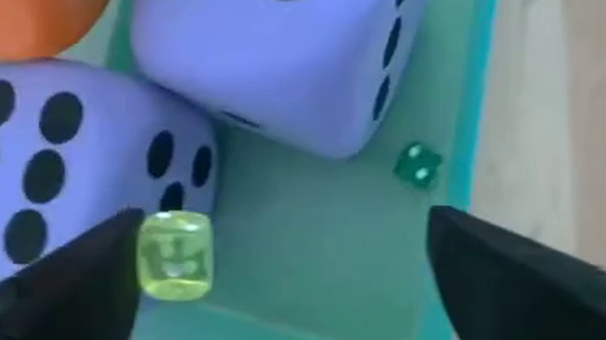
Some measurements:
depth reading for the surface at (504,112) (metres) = 0.200
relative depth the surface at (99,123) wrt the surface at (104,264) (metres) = 0.070
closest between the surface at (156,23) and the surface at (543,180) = surface at (156,23)
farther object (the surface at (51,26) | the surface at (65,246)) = surface at (51,26)
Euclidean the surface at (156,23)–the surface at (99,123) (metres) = 0.034
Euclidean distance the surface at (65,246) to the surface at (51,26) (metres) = 0.089
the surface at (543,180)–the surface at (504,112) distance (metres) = 0.027
